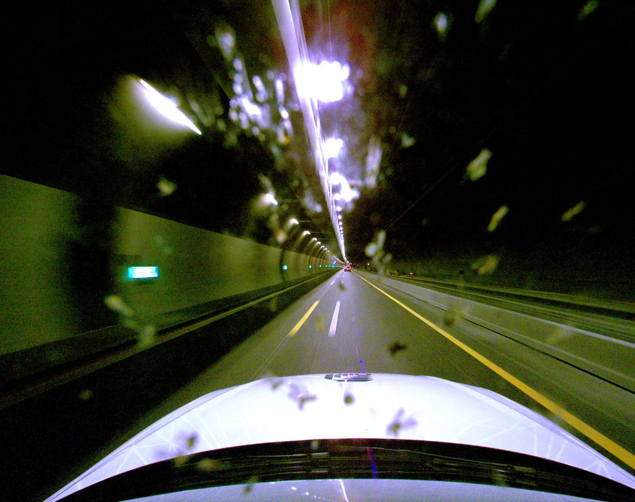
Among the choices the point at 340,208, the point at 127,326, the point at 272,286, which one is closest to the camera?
the point at 127,326

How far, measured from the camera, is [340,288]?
19.1 m

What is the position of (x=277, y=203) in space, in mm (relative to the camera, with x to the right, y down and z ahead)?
(-2396, -2867, 18147)

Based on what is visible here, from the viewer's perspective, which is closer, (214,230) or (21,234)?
(21,234)

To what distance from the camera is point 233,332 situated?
6.90m

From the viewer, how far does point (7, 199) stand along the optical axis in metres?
5.56

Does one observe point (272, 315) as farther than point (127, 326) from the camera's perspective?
Yes

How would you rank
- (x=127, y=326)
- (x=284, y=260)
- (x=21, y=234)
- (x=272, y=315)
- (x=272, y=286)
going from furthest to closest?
(x=284, y=260) > (x=272, y=286) > (x=272, y=315) > (x=127, y=326) > (x=21, y=234)

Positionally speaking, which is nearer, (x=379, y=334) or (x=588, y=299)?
(x=379, y=334)

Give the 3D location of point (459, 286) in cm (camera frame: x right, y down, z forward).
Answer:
(970, 238, 1854)

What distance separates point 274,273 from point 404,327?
18245 millimetres

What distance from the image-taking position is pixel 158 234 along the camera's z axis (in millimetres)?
9619

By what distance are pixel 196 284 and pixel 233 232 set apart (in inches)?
156

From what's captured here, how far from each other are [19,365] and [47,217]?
116 inches

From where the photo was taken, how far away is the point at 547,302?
9.94 m

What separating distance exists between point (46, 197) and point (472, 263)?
25327 millimetres

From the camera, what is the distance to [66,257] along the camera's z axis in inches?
264

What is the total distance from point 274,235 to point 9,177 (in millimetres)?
16815

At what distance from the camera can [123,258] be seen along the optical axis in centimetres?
822

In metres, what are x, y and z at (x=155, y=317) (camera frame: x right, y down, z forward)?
(-4.63, 1.91, 8.68)

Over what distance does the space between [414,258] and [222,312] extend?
38045 millimetres

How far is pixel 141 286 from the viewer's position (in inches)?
346

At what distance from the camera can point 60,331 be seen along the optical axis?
6.19m
